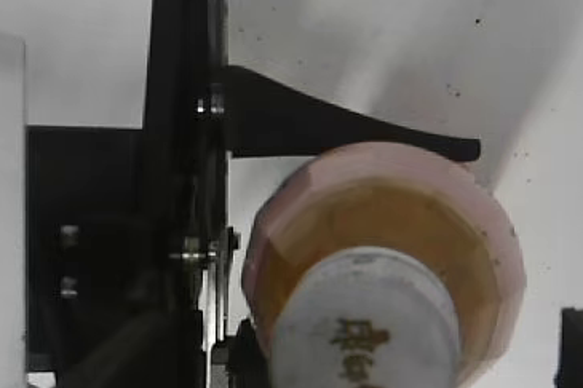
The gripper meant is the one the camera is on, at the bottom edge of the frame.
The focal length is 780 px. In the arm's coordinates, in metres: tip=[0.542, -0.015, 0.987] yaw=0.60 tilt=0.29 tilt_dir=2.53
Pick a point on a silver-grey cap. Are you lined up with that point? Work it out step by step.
Silver-grey cap: at (364, 371)
Where the gripper would land: (369, 371)
Error right in the image ≈ 0.001 m
Error up in the image ≈ 0.005 m
Image right, in the arm's axes = (cos(yaw), sin(yaw)) = (cos(0.60), sin(0.60)) = (0.825, 0.565)
Image up, in the arm's axes = (-sin(yaw), cos(yaw)) = (-0.565, 0.825)
Move = error right * image right + error up * image up = 0.001 * (0.825, 0.565) + 0.005 * (-0.565, 0.825) = (-0.002, 0.005) m
Goal = tip + move = (0.542, -0.015) + (-0.002, 0.005) = (0.540, -0.010) m
Length of the move = sqrt((-0.002)^2 + 0.005^2) = 0.005 m
Lined up (within 0.02 m)? 0.005 < 0.02, so yes
